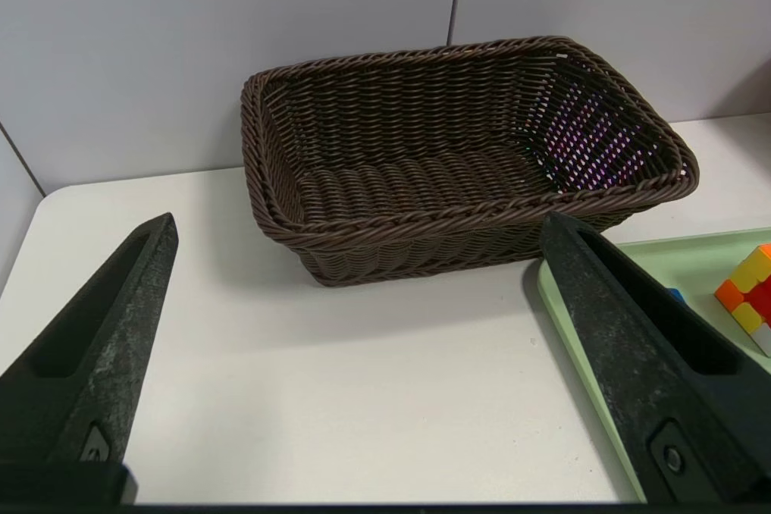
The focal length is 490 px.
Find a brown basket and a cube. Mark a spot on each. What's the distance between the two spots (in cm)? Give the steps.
Brown basket: at (463, 218), depth ≈ 29.6 cm
Cube: at (767, 293), depth ≈ 31.9 cm
Difference in the image plane ≈ 21.4 cm
Depth difference = 31.9 − 29.6 = 2.3 cm
Straight-line distance = √(difference in the image plane² + depth difference²) = √(21.4² + 2.3²) = 21.5 cm
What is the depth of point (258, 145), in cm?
35.4
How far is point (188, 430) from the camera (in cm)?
32.0
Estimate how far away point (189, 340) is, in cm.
36.6
